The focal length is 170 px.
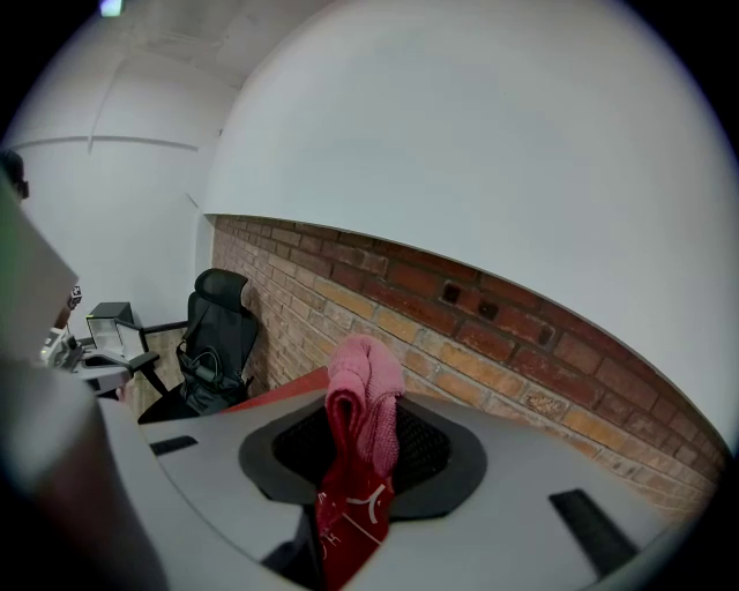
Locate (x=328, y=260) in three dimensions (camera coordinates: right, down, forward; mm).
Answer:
(-117, -124, 502)

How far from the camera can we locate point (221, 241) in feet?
4.086

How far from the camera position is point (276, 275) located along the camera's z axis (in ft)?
2.236

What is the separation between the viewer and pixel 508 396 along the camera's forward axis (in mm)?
273

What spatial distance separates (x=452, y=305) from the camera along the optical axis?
0.329m

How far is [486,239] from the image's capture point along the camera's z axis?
17.4cm

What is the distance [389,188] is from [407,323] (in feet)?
0.895

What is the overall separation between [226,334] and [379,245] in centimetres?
86.2

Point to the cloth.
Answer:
(366, 374)

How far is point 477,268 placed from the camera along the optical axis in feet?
0.625

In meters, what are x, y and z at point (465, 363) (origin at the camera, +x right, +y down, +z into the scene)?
(0.200, 0.125, 0.321)

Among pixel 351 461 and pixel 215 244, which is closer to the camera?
pixel 351 461

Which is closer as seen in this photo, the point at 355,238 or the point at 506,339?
the point at 506,339

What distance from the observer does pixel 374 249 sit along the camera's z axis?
41.4cm

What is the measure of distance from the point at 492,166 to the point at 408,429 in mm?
274

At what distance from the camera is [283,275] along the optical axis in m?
0.650

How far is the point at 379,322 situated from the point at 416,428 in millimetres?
357

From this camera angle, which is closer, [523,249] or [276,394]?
[276,394]
